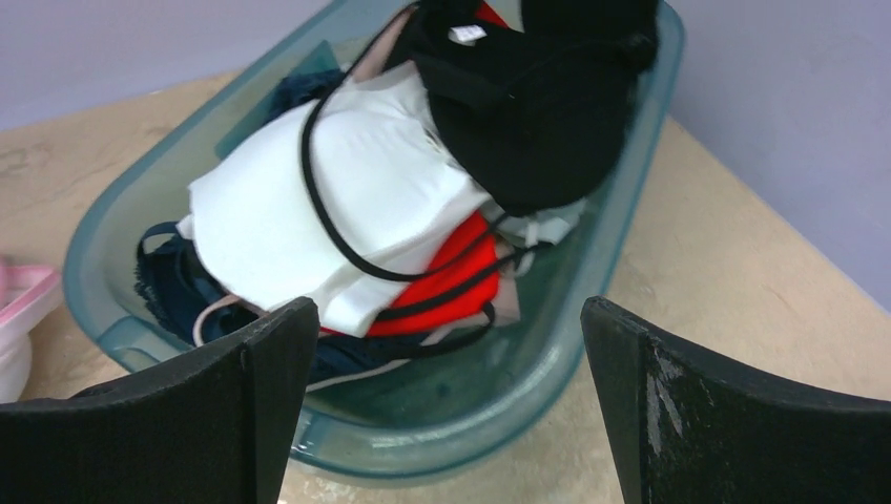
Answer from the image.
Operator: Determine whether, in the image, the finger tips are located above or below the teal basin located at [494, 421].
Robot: Above
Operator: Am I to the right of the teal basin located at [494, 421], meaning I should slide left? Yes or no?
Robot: No
